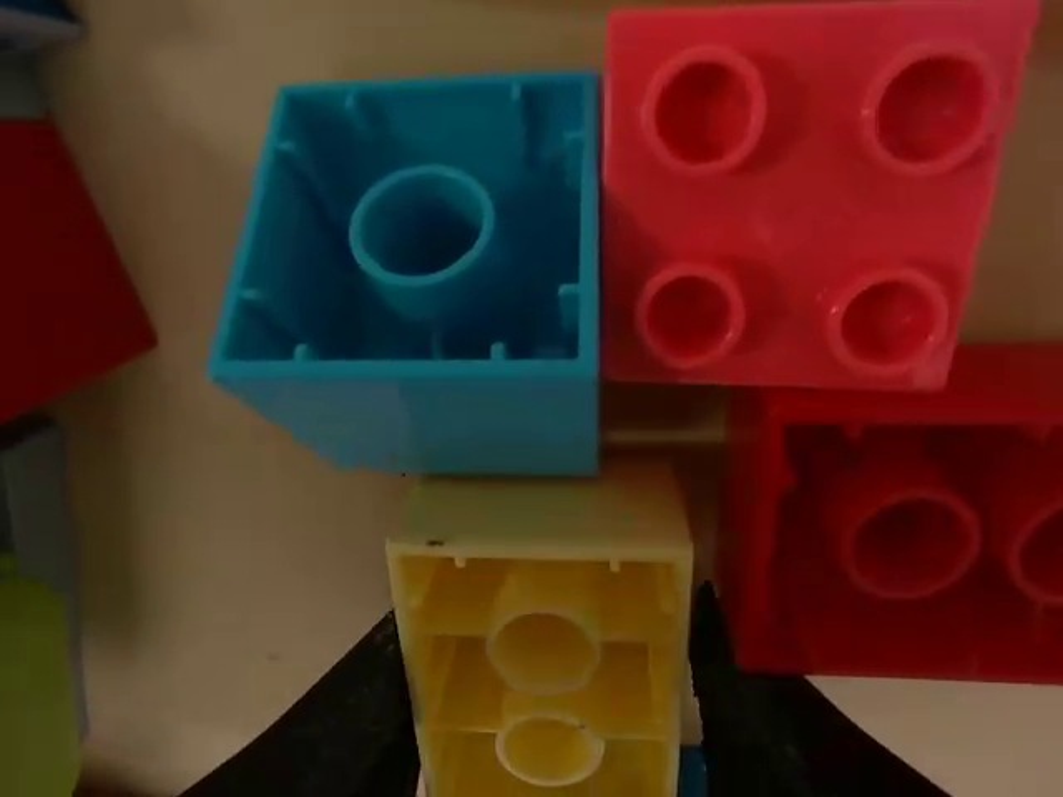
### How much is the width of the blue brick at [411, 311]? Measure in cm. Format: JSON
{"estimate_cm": 3.2}

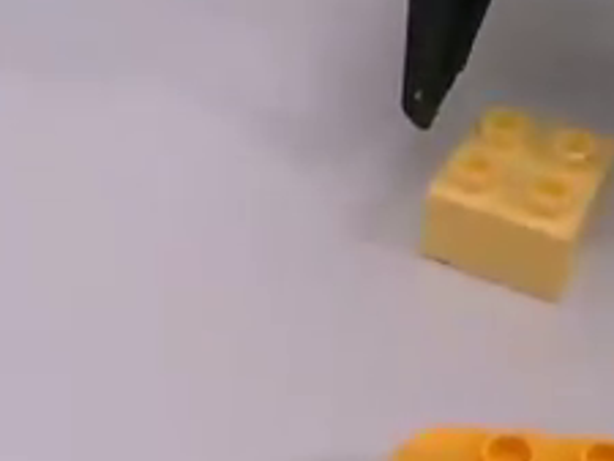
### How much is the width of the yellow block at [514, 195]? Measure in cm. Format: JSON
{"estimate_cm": 3.2}

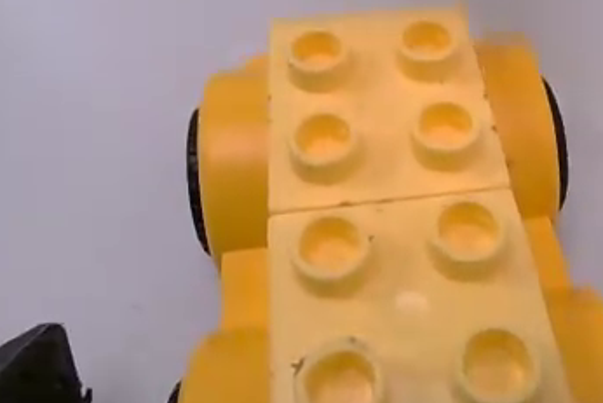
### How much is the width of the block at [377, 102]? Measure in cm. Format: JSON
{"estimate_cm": 2.9}

